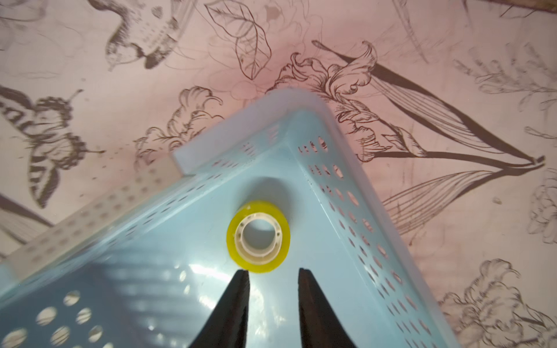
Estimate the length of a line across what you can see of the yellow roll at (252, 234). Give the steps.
Physical span ≈ 4.7 cm
Endpoints: (227, 228), (289, 244)
Span in the image = √((289 − 227)² + (244 − 228)²) = 64 px
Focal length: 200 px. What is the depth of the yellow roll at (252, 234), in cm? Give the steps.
Distance from the camera = focal length × physical span / span in the image = 200 × 4.7 / 64 = 14.7 cm
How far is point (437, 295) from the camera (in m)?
0.17
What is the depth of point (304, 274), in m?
0.09
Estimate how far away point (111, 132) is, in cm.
15.9
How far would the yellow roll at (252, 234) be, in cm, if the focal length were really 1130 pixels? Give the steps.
Distance from the camera = focal length × physical span / span in the image = 1130 × 4.7 / 64 = 83.0 cm
